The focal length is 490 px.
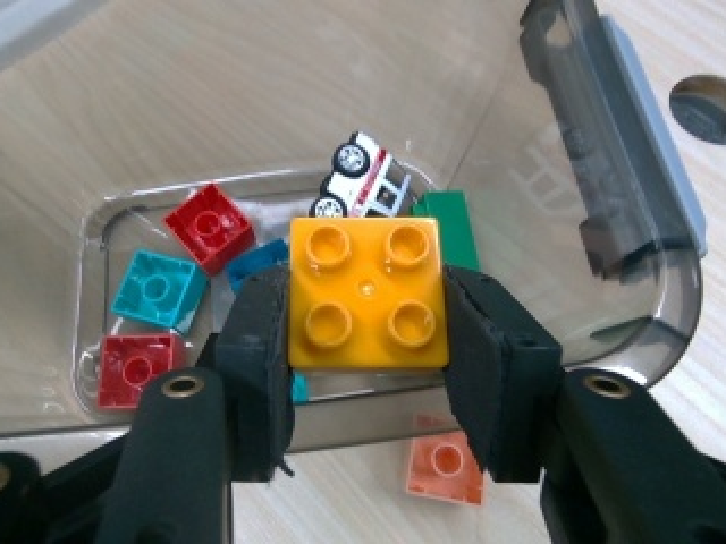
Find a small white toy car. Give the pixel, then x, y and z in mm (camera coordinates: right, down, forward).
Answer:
[366, 173], at (1, -45, 228)

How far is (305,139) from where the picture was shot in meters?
0.282

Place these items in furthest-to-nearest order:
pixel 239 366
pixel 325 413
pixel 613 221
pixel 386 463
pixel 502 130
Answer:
pixel 386 463 > pixel 502 130 > pixel 613 221 > pixel 325 413 > pixel 239 366

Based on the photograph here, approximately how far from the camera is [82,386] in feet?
0.759

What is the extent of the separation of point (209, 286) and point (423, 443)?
0.415ft

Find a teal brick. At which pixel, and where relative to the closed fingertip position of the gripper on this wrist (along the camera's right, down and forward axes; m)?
[159, 286], offset (-0.095, 0.001, 0.113)

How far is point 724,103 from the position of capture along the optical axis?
316mm

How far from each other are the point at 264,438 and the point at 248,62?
0.283m

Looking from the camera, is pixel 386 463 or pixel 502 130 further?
pixel 386 463

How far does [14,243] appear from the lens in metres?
0.255

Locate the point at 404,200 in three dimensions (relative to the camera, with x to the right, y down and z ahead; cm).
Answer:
(2.0, -3.4, 24.1)

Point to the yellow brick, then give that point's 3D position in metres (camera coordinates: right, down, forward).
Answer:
(366, 293), at (0.000, 0.004, 0.097)

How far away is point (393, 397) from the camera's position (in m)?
0.100

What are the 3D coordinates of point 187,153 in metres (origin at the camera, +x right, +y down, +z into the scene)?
(-0.101, -0.069, 0.277)

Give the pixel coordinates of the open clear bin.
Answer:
[625, 171]

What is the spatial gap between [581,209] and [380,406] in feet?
0.303

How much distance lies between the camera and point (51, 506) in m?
0.054

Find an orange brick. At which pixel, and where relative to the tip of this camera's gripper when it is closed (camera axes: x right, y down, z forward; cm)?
(445,465), offset (3.4, 7.4, 9.5)

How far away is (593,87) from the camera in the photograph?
0.476 feet

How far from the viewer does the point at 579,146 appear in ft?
0.495

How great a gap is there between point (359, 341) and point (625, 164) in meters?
0.091

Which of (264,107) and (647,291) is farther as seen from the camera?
(264,107)
